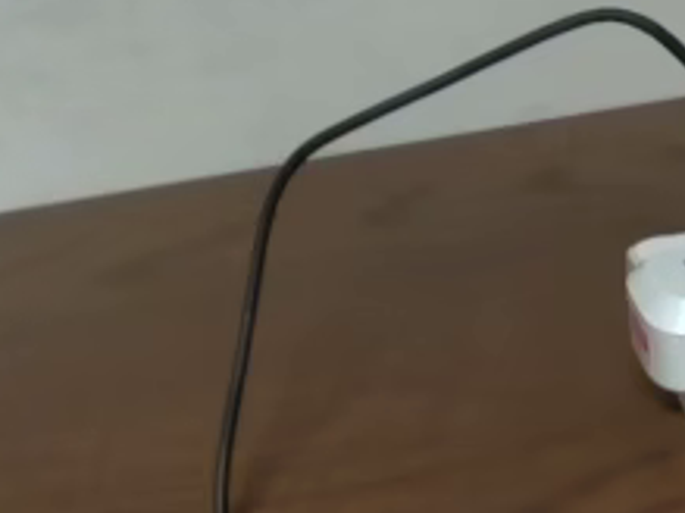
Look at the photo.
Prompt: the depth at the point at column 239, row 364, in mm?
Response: around 407 millimetres

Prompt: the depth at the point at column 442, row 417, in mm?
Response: around 385 millimetres

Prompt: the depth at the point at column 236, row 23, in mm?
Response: around 592 millimetres

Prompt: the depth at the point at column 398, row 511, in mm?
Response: around 347 millimetres

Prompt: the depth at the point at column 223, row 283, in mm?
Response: around 511 millimetres

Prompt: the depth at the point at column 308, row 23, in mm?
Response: around 591 millimetres

